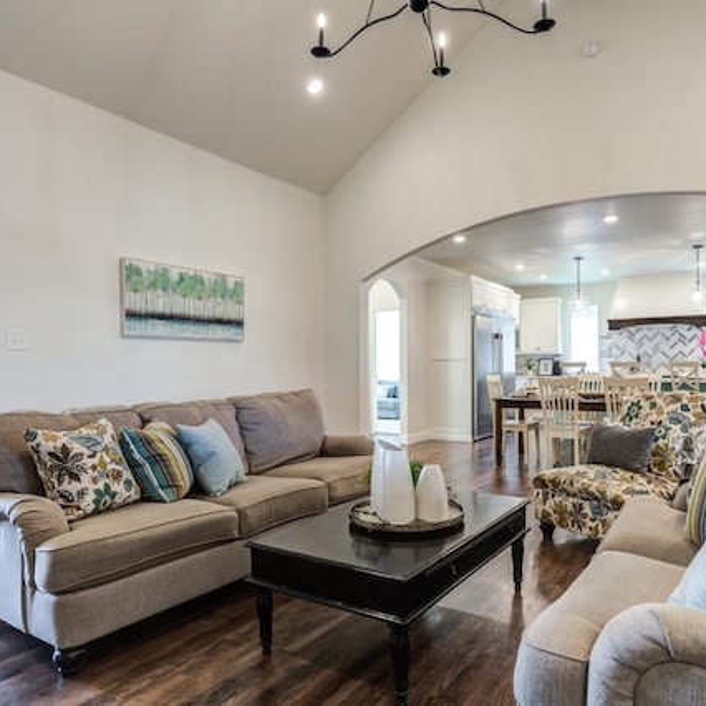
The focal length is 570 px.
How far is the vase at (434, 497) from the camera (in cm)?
230.1
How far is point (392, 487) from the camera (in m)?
2.264
